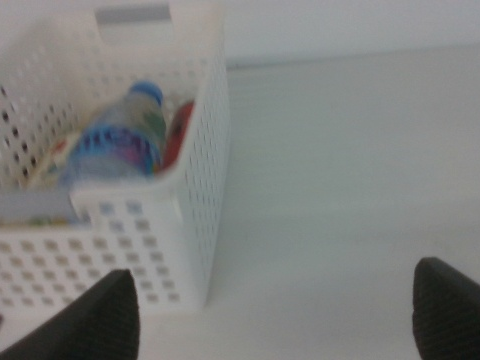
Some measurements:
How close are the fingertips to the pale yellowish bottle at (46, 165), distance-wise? 37.3 cm
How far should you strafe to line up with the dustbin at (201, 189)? 5.1 cm left
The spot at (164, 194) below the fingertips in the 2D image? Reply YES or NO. NO
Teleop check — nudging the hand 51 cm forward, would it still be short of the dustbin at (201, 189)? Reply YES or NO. NO
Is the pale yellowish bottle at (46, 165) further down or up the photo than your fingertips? up
